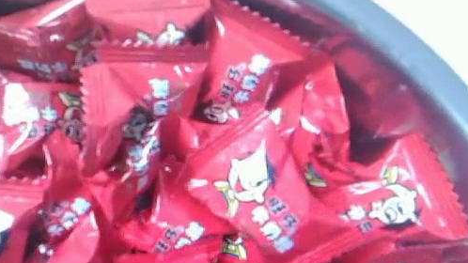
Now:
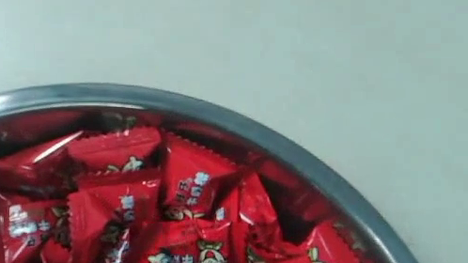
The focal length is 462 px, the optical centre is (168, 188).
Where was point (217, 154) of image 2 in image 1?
[285, 30]
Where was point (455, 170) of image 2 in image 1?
out of view
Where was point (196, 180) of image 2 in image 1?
[252, 67]
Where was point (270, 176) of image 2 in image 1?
[350, 69]
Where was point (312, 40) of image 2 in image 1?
out of view
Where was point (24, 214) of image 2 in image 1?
[24, 97]
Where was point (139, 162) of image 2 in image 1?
[179, 34]
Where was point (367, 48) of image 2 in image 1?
out of view
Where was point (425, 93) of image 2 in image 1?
out of view
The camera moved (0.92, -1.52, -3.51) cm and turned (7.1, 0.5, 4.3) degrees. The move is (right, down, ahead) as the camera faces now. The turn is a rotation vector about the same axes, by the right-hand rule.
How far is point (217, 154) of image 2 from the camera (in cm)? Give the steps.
Match in image 1: (285, 30)
Lens distortion: small
Corrected for the turn = (285, 30) rotated by (-7.1, -0.5, -4.3) degrees = (267, 84)
Parallax in y = 84 − 154 = -70 px
Pixels from centre = 84 − 188 = -104 px
Depth = (focal length × move down − pixels from centre × move ahead) / parallax = (462 × (-1.52) − (-104) × (-3.51)) / (-70) = (-702.24 − 365.04) / (-70) = -1067.28 / (-70) = 15.2 cm
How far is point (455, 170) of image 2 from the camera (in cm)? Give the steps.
Match in image 1: out of view, so can't triangulate
Depth ≈ 19.1 cm
